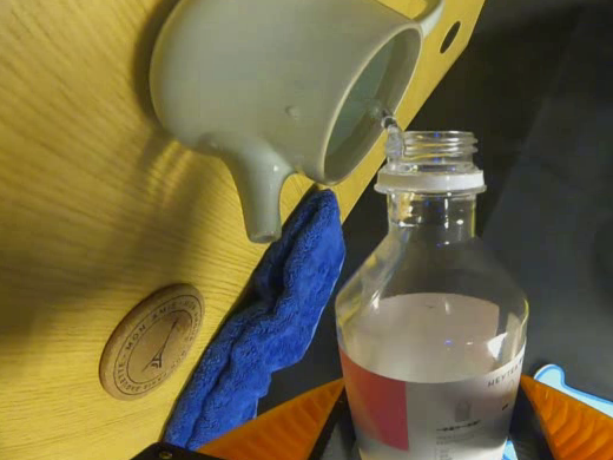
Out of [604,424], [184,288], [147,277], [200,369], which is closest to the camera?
[604,424]

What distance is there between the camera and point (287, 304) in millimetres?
278

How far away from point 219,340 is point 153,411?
8.4 centimetres

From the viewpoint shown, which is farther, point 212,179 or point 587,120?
point 587,120

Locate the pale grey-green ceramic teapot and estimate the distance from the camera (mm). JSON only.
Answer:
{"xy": [281, 67], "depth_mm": 77}

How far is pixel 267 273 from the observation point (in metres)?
0.288

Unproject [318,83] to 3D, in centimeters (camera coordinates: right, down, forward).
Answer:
(0.1, -3.4, 7.4)

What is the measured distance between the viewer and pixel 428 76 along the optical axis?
495 millimetres

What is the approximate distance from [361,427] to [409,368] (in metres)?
0.041

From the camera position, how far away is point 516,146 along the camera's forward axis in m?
0.510

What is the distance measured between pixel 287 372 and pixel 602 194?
57.8 centimetres

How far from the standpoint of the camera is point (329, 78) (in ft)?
0.240

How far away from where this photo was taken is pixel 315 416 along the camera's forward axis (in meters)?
0.107

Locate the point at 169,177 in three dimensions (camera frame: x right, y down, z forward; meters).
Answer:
(-0.060, -0.023, 0.151)

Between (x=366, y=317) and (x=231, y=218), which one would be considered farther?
(x=231, y=218)

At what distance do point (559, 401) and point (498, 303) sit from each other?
50mm

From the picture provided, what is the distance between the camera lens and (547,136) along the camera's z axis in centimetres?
50.4

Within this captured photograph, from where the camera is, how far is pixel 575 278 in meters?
0.446
